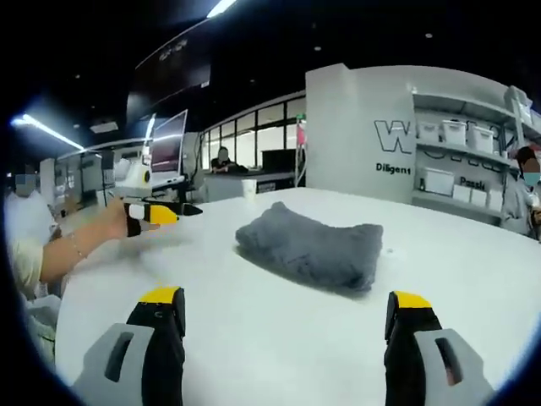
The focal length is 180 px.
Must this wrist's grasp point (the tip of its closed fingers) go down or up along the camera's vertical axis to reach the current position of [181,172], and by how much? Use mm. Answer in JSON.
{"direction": "up", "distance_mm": 193}

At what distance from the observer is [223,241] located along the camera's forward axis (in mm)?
383

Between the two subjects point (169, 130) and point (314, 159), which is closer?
point (169, 130)

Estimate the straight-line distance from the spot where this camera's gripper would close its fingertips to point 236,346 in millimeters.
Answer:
98

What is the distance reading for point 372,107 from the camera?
202.0 cm

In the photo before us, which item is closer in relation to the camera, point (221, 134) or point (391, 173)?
point (391, 173)

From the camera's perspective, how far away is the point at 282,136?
3868 mm

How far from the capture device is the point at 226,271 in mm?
275

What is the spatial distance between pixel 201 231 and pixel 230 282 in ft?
0.791

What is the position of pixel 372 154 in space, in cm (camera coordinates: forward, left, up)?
(223.7, -131.7, 81.8)

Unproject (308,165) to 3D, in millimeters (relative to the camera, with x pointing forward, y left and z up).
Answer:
(2840, -453, 753)

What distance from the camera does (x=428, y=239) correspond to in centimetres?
35.2

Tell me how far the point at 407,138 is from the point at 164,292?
270.8 cm

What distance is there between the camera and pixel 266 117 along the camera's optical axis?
4046 mm

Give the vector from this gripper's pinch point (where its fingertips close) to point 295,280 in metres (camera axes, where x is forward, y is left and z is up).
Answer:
(0.127, -0.011, -0.048)

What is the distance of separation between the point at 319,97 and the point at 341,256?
293.8cm

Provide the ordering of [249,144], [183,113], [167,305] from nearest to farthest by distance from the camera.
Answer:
[167,305] < [183,113] < [249,144]

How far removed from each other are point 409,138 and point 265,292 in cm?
260.7

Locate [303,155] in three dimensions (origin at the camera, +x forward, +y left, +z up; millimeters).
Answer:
(2716, -357, 887)

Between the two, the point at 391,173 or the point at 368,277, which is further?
the point at 391,173

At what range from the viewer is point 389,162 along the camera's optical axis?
210.5 cm

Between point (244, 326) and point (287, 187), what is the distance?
2818 mm

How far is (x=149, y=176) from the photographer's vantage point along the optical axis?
28.1cm

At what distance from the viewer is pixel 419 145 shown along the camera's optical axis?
1714 mm

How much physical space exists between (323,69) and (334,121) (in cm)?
97.3

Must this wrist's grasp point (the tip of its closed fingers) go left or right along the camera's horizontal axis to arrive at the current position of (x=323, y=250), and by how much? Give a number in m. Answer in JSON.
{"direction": "right", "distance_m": 0.051}

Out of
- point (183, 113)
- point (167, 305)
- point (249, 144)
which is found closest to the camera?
point (167, 305)
